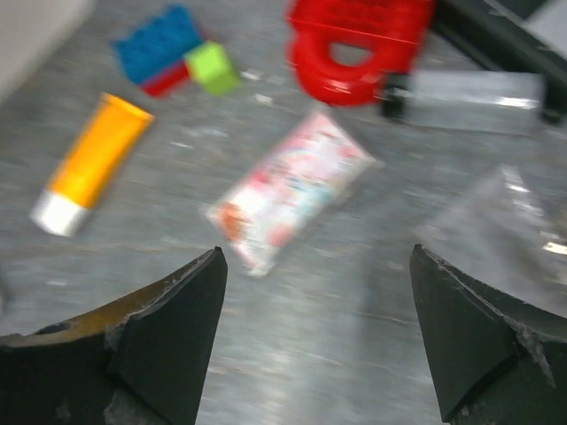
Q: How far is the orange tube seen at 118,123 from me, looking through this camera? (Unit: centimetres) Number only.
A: 30.5
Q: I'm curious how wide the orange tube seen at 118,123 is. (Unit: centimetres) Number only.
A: 3.8
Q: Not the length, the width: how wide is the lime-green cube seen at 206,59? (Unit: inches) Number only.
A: 1.2
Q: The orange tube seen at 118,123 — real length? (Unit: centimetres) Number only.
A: 11.8
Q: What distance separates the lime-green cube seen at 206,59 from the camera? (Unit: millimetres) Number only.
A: 279
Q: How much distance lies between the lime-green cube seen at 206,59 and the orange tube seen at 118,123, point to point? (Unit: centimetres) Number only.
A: 9.2
